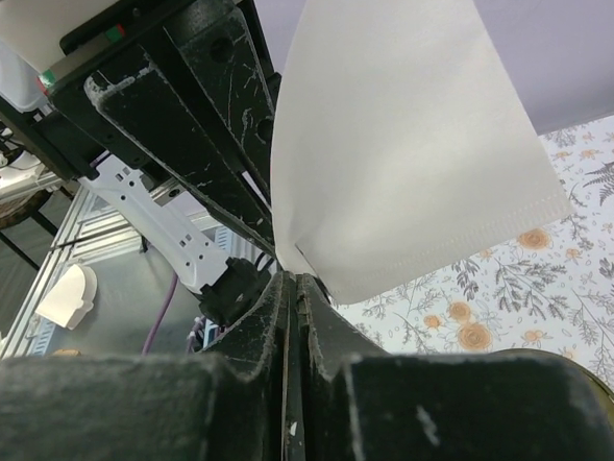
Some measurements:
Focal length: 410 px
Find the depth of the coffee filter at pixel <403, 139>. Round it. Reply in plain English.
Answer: The camera is 15 centimetres from the coffee filter at pixel <403, 139>.
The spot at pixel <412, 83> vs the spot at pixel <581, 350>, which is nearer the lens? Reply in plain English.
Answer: I'd say the spot at pixel <412, 83>.
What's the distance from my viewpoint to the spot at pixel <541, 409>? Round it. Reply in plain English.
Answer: That's 3 centimetres.
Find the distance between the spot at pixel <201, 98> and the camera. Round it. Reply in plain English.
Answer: Depth: 13 centimetres.
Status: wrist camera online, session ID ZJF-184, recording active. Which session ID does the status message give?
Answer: The session ID is ZJF-184.
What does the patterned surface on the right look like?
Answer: It is a pale surface printed with orange-tan flowers and grey leafy sprigs.
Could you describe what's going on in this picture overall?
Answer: A dark gripper is at a thin, off-white, paper-like piece with a crimped edge, seen close up. Behind it are black and white robot parts, and a similar pale piece lies off to the left. A pale surface with a floral and leafy print fills much of the right side.
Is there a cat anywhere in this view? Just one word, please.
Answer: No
